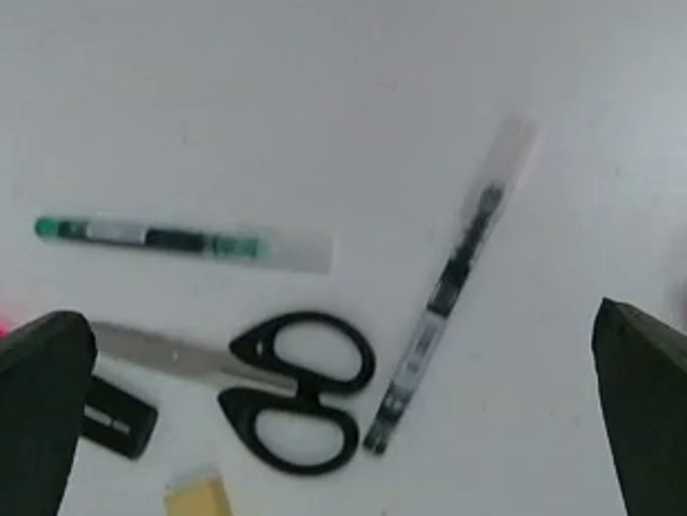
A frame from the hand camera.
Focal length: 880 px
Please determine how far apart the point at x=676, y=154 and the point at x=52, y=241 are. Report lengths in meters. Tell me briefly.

About 0.269 m.

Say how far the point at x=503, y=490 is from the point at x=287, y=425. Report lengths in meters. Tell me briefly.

roughly 0.088 m

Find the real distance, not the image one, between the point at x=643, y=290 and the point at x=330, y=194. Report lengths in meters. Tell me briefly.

About 0.128 m apart.

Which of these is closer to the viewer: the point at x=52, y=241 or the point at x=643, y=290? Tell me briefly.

The point at x=643, y=290 is closer to the camera.

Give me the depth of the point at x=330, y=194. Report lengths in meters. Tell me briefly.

Somewhere near 0.361 m.

